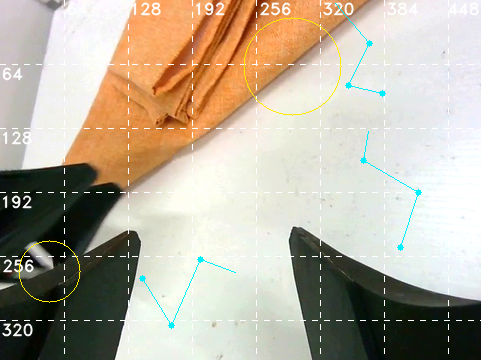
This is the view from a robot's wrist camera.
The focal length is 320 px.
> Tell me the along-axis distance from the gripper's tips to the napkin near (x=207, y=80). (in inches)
7.0in
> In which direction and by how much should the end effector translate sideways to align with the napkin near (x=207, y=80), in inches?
0.4in left
